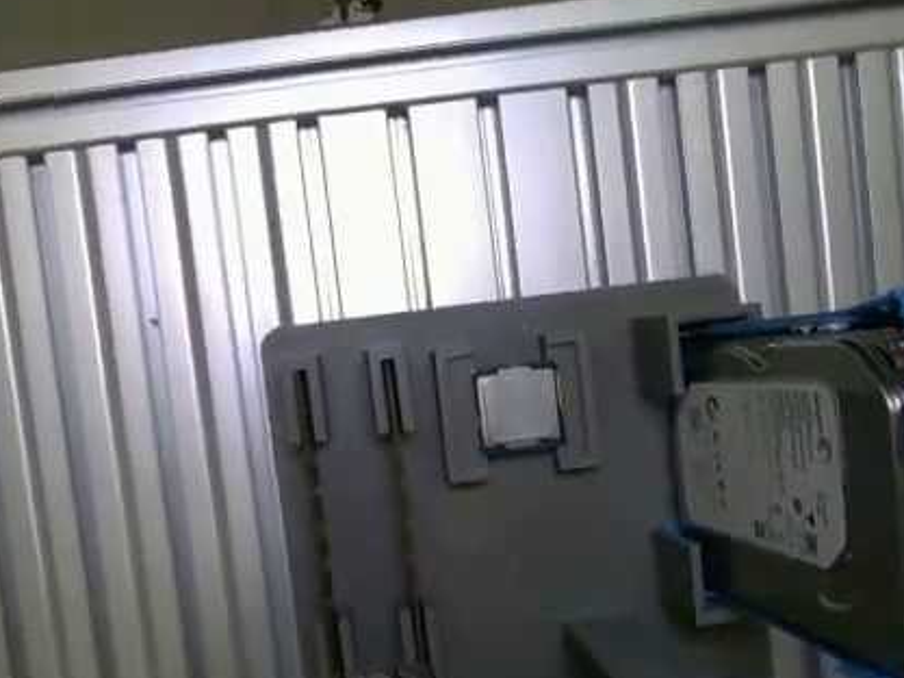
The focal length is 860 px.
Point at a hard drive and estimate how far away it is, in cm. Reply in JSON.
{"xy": [820, 427], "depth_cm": 26.0}
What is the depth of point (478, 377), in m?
0.357
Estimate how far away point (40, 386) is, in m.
0.375
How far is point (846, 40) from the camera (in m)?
0.368
